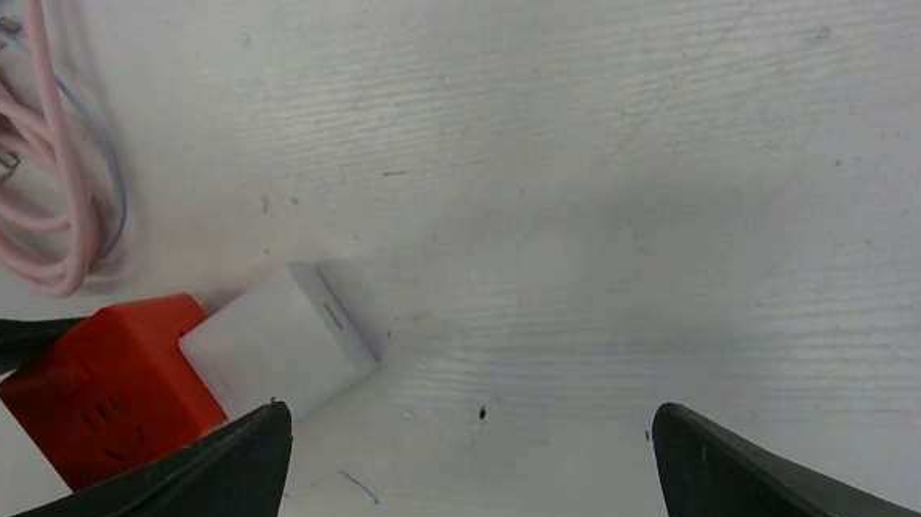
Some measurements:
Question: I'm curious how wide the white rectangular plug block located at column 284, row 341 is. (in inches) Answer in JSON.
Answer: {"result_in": 2.4}

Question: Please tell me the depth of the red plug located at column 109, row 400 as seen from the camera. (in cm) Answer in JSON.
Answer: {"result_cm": 23.2}

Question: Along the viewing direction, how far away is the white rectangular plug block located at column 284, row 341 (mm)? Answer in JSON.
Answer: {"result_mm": 244}

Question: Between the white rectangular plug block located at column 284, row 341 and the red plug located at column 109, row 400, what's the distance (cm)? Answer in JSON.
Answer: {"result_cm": 6.7}

